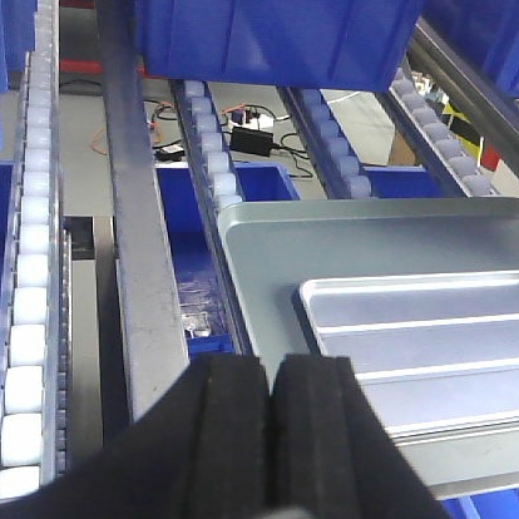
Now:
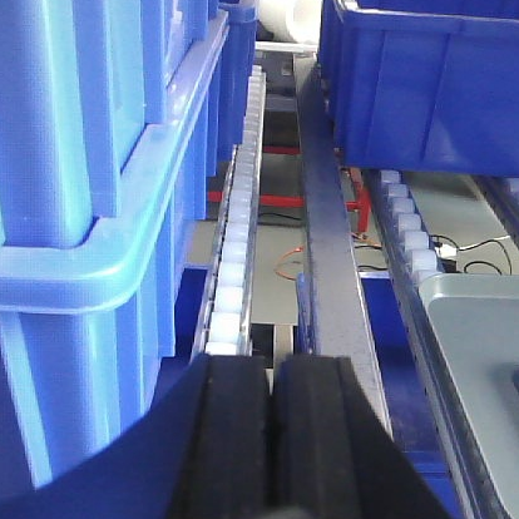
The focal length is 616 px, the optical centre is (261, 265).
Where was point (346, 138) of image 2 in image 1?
[146, 50]
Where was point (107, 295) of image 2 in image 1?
out of view
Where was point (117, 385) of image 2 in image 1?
out of view
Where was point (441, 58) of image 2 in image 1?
out of view
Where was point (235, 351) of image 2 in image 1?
[46, 296]
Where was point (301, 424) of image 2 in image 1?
on the gripper
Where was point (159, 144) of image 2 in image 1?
out of view
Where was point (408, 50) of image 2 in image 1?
out of view
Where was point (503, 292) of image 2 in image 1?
[289, 216]
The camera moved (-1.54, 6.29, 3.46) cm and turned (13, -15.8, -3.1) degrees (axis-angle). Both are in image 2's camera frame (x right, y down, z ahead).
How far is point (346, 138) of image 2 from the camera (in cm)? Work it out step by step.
Same point in image 1: (146, 50)
Lens distortion: small
Corrected for the turn = (146, 50) rotated by (-13, 15.8, 3.1) degrees = (327, 199)
Shift in y = 199 − 138 = 61 px
Pixels from centre = 199 − 265 = -66 px
Depth = (focal length × move down − pixels from centre × move ahead) / shift = (616 × 6.29 − (-66) × 3.46) / 61 = (3874.64 − (-228.36)) / 61 = 4103 / 61 = 67.3 cm
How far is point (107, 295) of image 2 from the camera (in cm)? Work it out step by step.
Same point in image 1: out of view, so can't triangulate
Depth by eye ≈ 20.5 cm
